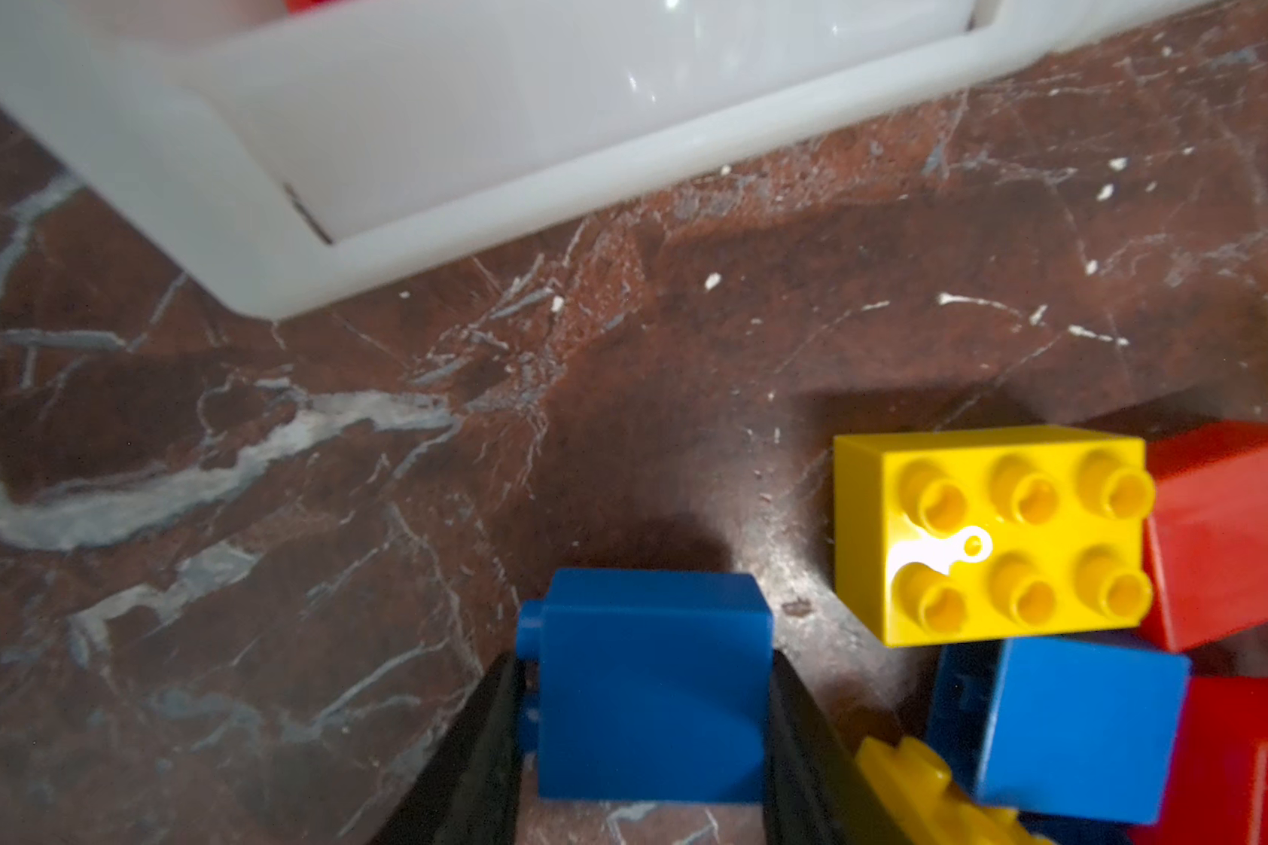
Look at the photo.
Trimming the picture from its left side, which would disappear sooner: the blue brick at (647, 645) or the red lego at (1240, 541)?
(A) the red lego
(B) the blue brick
B
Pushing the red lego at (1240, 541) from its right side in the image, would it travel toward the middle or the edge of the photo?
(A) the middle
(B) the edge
A
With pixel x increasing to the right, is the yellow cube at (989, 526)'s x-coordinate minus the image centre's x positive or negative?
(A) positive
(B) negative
A
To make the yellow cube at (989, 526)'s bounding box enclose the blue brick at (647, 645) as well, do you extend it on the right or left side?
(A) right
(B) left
B
